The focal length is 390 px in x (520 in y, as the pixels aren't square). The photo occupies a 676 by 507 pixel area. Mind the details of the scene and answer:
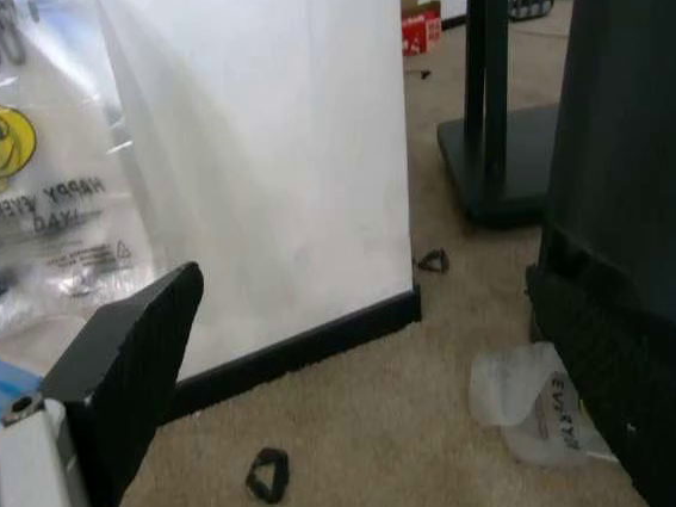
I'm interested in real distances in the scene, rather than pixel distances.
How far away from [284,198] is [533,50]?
6.148ft

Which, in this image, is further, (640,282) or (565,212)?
(565,212)

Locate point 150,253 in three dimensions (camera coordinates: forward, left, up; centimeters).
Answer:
(43.0, 21.4, 0.0)

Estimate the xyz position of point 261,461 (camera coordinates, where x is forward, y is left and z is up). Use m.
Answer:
(0.528, 0.107, -0.218)

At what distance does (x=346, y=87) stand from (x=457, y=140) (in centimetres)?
60.5

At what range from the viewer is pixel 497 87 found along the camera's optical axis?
832 mm

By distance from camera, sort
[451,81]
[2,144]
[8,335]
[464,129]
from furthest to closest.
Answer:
[451,81], [464,129], [8,335], [2,144]

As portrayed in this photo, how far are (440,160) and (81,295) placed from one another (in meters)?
0.946

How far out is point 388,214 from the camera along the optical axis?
601mm

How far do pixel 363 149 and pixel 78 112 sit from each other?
345 mm

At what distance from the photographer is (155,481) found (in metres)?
0.529

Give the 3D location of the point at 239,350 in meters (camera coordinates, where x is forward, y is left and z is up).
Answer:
(0.599, 0.157, -0.114)

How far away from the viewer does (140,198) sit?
408mm

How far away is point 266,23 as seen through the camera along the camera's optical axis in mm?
462

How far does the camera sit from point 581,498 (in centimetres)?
43.5

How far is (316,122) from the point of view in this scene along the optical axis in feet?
1.706

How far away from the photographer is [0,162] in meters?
0.399

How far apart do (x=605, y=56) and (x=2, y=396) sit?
1.954 ft

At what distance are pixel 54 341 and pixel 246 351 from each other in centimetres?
26.2

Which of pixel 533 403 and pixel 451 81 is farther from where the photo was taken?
pixel 451 81

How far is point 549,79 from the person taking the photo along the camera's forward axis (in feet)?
5.319

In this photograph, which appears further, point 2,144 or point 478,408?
point 478,408

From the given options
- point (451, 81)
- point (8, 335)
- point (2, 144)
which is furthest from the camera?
point (451, 81)
